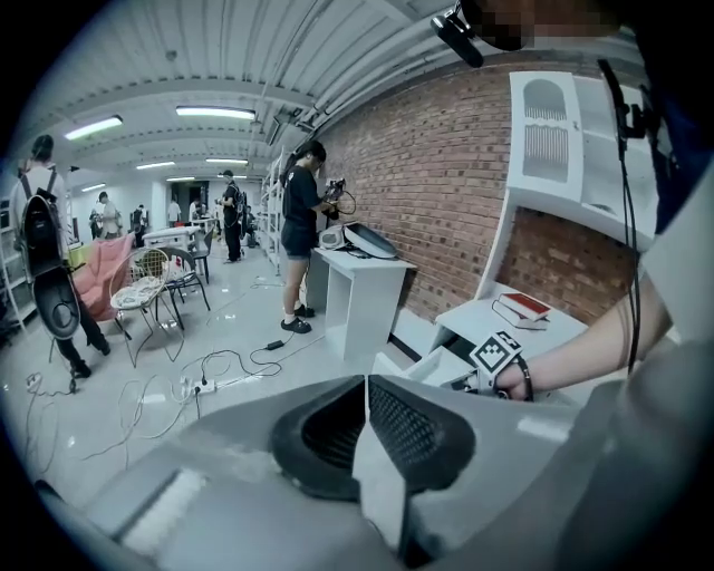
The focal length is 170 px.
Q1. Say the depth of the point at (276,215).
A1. around 93.1in

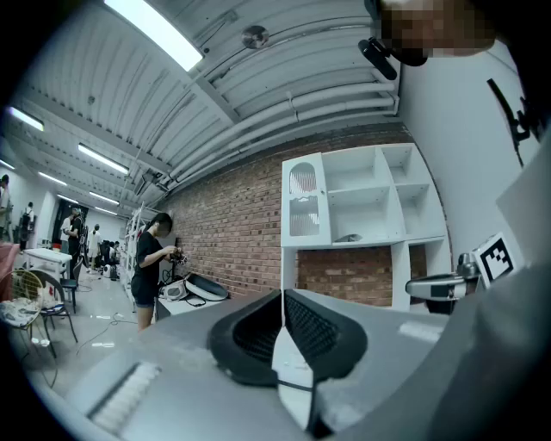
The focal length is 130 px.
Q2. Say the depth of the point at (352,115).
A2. around 37.3in

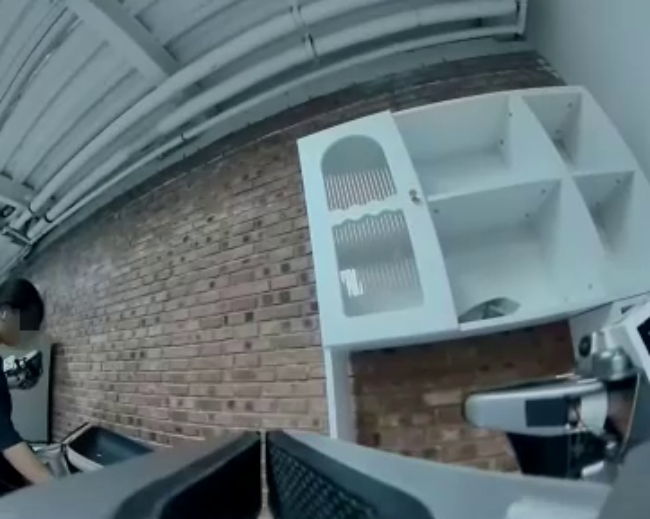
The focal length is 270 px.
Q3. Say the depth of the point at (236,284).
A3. around 42.4in

